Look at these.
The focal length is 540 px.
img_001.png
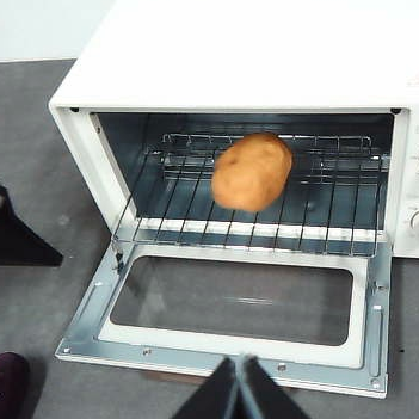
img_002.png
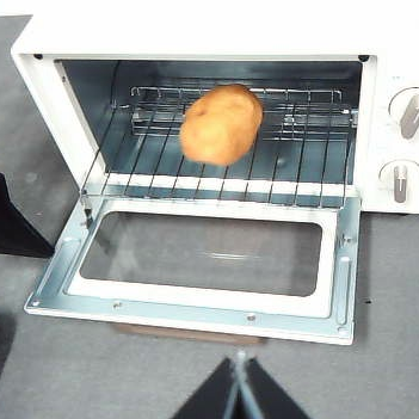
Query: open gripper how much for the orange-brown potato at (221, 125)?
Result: Around 6.9 centimeters, I'd say.
